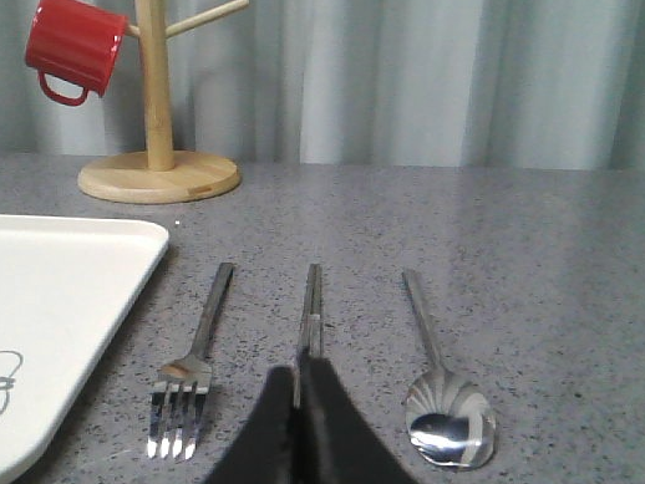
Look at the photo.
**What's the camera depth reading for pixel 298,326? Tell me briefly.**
It's about 34 cm away.

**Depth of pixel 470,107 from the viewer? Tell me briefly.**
Its depth is about 65 cm.

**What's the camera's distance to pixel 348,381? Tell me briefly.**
I'd estimate 29 cm.

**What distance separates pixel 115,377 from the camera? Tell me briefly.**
Depth: 29 cm.

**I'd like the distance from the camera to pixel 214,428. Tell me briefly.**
Its depth is about 26 cm.

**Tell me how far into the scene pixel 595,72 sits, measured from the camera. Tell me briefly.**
It's roughly 64 cm from the lens.

